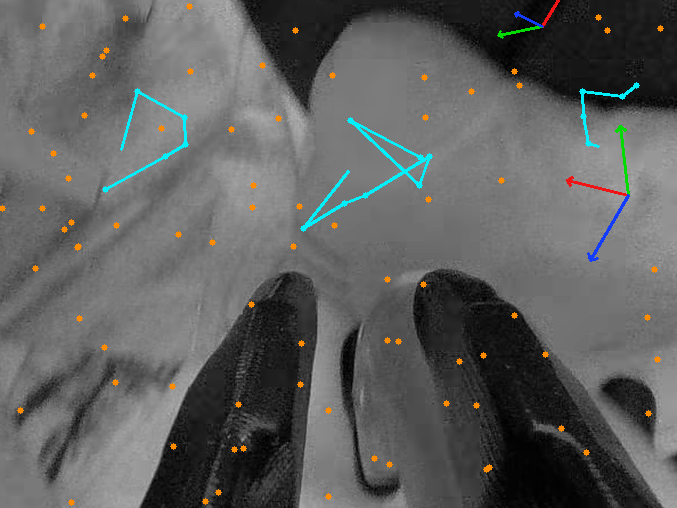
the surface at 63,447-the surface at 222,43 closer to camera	surface at 63,447
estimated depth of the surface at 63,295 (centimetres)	62.1
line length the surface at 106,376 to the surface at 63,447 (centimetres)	10.1
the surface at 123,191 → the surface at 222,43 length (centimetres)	26.7
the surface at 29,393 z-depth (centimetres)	59.8
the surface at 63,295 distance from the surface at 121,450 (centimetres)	21.9
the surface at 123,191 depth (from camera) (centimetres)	65.0
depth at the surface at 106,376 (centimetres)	59.8
